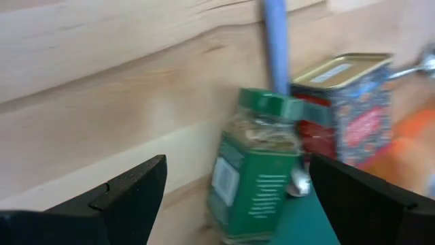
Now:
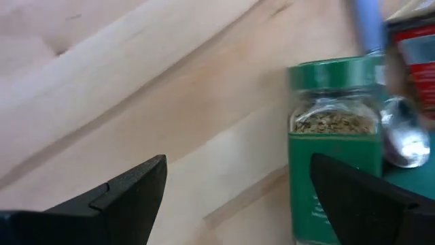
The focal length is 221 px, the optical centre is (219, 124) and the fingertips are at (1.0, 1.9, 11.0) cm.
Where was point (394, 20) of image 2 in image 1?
[296, 84]
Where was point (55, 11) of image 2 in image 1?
out of view
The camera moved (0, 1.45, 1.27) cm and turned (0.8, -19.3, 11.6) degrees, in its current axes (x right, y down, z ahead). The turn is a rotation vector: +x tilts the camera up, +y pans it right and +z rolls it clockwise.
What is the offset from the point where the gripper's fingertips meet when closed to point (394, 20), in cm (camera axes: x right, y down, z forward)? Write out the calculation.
In image 1: (296, 84)
Lens distortion: small
With the camera's turn undone = (296, 84) rotated by (-0.8, 19.3, -11.6) degrees = (381, 54)
Shift in y = 54 - 20 = 34 px
Pixels from centre = 54 - 124 = -70 px
Depth = (focal length * move down - pixels from centre * move ahead) / shift = (221 * 1.45 - (-70) * 1.27) / 34 = (320.45 - (-88.9)) / 34 = 409.35 / 34 = 12.0 cm
Right of the camera: about 9.6 cm
Down from the camera: about -5.8 cm
From the fingertips = (right, down, depth) - fingertips = (9.6, -5.8, 12.0) - (1.0, 1.9, 11.0) = (8.6, -7.7, 1.0) cm
Between the fingers? no
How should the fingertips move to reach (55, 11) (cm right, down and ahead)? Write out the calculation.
In image 1: out of view, so can't triangulate
Estimated depth: about 10.7 cm
Right of the camera: about -8.1 cm
Down from the camera: about -5.6 cm
From the fingertips = (right, down, depth) - fingertips = (-8.1, -5.6, 10.7) - (1.0, 1.9, 11.0) = (-9.1, -7.5, -0.3) cm
Between the fingers? no
